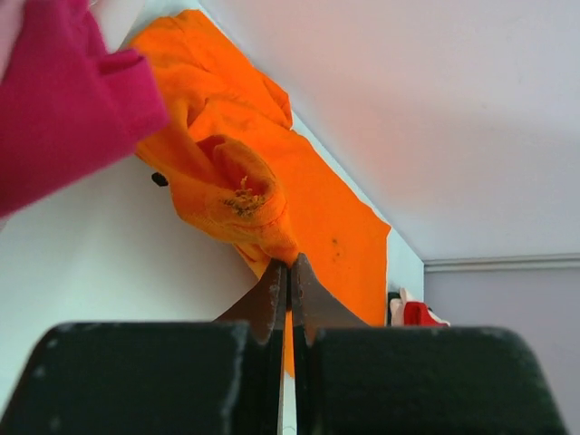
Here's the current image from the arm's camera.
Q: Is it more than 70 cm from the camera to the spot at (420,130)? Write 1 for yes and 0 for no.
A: 0
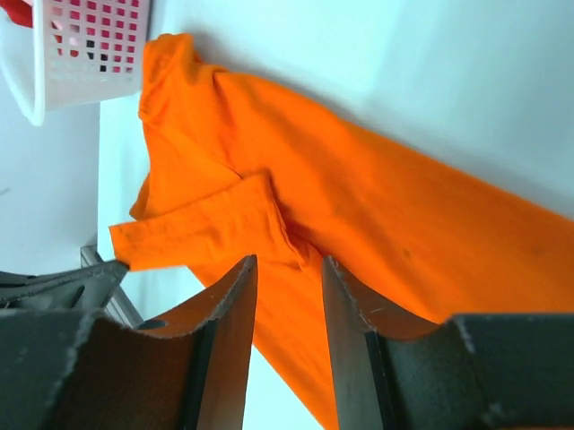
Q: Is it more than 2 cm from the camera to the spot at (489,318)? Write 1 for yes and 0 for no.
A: 1
